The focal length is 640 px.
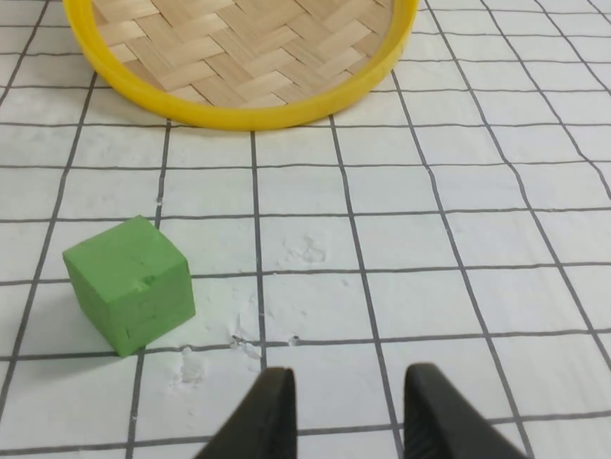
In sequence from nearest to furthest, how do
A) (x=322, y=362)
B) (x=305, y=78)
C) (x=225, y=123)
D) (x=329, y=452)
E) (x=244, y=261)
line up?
(x=329, y=452)
(x=322, y=362)
(x=244, y=261)
(x=225, y=123)
(x=305, y=78)

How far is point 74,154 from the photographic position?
342 mm

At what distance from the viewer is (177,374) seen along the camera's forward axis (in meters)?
0.243

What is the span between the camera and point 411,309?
0.890ft

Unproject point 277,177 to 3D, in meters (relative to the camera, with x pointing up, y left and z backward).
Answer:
(0.027, 0.015, -0.336)

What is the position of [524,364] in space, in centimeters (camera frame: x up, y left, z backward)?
(-5.4, -8.7, -25.2)

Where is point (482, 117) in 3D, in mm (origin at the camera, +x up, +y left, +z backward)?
(68, -107, -385)

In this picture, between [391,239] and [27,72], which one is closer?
[391,239]

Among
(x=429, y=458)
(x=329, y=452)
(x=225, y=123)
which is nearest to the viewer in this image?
(x=429, y=458)

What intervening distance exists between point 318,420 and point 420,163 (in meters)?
0.170

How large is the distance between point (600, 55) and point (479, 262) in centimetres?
24.4

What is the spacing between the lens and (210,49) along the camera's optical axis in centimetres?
39.7

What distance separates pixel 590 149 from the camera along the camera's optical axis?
365 millimetres

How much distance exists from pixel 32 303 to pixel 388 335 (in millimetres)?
147

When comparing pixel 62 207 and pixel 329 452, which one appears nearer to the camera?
pixel 329 452

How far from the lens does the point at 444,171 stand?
344 mm

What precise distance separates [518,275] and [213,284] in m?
0.138

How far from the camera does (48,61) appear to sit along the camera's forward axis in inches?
16.21

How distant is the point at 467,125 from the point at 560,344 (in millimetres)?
161

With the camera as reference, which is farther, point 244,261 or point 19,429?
point 244,261

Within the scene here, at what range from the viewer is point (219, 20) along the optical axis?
41.1 centimetres

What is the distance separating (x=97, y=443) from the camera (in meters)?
0.221
